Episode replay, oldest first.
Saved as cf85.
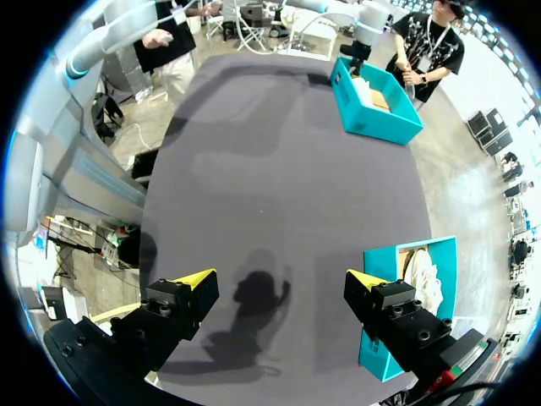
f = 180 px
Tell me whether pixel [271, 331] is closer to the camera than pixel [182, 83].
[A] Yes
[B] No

A

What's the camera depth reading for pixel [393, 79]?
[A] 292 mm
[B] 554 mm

B

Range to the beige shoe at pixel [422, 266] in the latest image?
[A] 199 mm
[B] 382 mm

B

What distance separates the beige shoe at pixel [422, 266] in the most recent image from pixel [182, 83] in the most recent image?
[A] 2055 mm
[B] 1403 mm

B

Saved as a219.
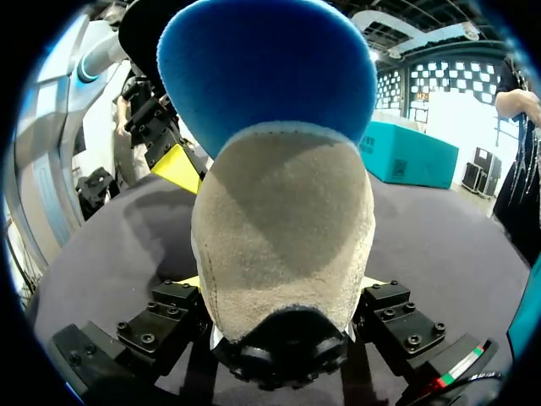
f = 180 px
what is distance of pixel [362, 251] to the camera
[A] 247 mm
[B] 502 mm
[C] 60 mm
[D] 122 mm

C

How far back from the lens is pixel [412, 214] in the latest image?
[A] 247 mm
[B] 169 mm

A

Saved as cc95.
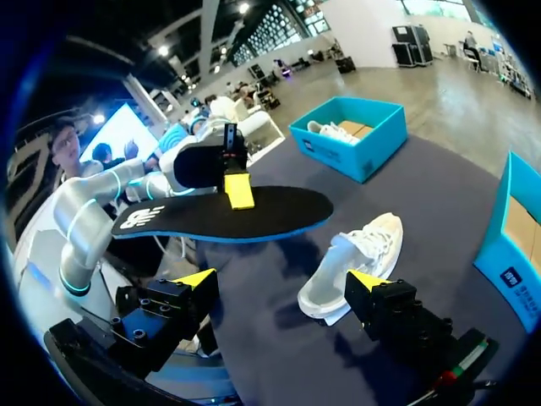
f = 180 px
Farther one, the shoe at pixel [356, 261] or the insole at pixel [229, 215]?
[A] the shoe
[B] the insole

A

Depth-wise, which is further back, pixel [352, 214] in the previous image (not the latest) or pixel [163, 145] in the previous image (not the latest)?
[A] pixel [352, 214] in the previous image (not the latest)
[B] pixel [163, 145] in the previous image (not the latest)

B

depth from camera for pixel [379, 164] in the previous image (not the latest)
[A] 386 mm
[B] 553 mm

A

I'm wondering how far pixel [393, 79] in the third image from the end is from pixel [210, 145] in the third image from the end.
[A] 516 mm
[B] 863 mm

B

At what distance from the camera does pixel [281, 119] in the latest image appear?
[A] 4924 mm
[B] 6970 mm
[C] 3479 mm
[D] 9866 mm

C

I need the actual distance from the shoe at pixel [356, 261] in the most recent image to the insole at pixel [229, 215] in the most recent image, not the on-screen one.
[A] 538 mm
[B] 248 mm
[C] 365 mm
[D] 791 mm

B

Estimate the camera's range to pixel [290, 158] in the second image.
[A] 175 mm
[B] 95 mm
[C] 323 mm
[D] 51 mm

D

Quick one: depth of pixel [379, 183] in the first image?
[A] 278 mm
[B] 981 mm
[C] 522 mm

C

